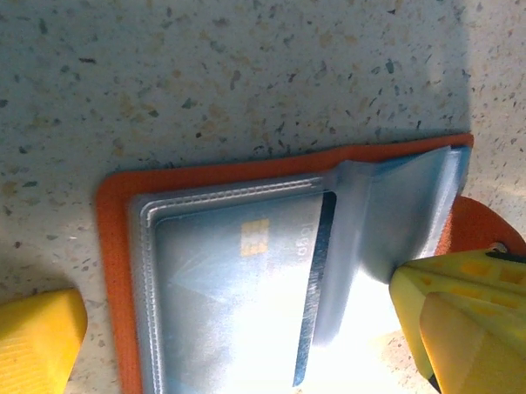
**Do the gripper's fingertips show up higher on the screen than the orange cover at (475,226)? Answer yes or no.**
No.

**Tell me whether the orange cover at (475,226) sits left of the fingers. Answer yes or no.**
No.

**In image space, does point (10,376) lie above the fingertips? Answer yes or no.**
No.

